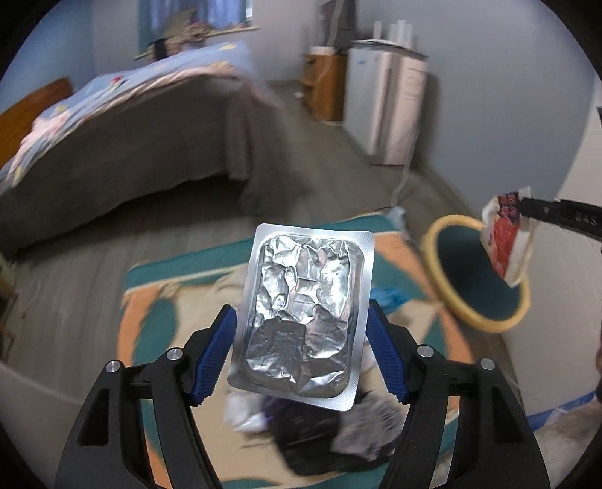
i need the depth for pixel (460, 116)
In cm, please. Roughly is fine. Roughly 67cm
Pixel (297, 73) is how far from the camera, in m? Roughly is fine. Roughly 2.44m
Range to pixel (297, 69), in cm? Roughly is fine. Roughly 240cm
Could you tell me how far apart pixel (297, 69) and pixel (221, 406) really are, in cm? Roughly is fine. Roughly 336cm
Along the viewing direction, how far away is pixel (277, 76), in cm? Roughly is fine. Roughly 244cm
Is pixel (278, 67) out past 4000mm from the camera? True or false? False
